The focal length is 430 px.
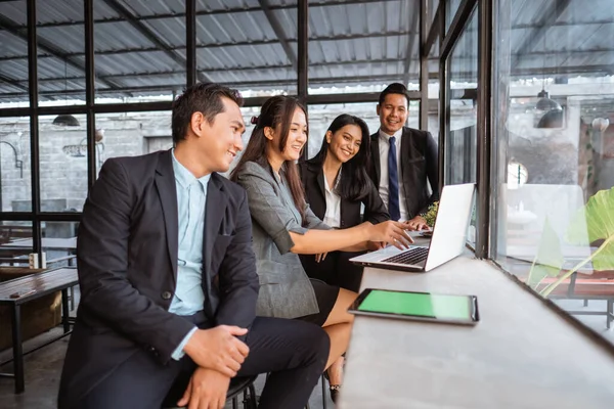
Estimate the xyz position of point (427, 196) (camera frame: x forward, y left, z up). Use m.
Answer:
(2.89, -0.81, 0.05)

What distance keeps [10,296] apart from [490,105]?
2.98m

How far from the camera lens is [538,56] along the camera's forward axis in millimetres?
1313

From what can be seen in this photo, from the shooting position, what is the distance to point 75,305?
454cm

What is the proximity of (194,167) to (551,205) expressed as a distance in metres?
1.08

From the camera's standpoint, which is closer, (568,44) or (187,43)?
(568,44)

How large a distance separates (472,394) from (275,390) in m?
0.86

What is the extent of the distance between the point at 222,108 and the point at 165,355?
0.78 m

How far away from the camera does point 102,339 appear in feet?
3.76

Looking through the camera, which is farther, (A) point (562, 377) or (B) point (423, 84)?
(B) point (423, 84)

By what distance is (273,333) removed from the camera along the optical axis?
1365mm

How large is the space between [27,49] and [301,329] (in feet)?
15.6

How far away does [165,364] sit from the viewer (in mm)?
1156

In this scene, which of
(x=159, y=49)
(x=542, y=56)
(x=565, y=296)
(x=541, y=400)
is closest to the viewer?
(x=541, y=400)

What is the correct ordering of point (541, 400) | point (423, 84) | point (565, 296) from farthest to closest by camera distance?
1. point (423, 84)
2. point (565, 296)
3. point (541, 400)

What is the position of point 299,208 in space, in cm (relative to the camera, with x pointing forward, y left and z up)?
(196, 3, -2)

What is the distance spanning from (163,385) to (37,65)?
14.9 ft

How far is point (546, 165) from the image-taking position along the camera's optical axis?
47.3 inches

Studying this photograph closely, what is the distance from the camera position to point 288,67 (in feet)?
13.6

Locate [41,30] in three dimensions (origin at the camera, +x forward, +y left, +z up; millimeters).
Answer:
(4566, 2823, 1855)

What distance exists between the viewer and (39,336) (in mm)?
3617

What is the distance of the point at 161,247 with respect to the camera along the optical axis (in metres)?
1.23

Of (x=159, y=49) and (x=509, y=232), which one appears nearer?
(x=509, y=232)
